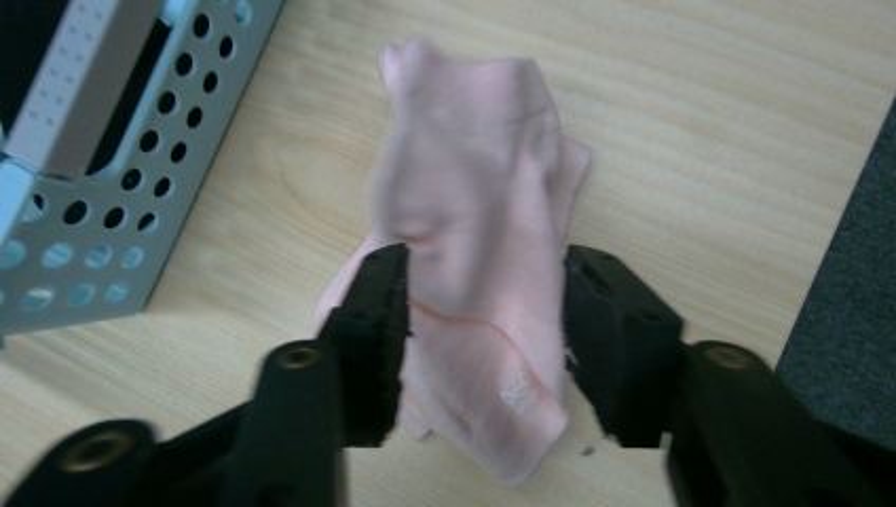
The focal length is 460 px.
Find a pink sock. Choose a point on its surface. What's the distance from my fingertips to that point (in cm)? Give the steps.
Where the fingertips would meet: at (483, 279), depth ≈ 11.2 cm
Pink sock: at (482, 167), depth ≈ 16.4 cm
Forward = object depth − fingertip depth = 16.4 − 11.2 = 5.2 cm
Right of the fingertips ≈ 0.4 cm
Down from the fingertips ≈ -3.7 cm
Straight-line distance = √(forward² + right² + down²) = √(5.2² + 0.4² + (-3.7)²) = 6.4 cm
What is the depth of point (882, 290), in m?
0.734
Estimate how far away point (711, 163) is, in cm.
17.4
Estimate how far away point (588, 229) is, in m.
0.178
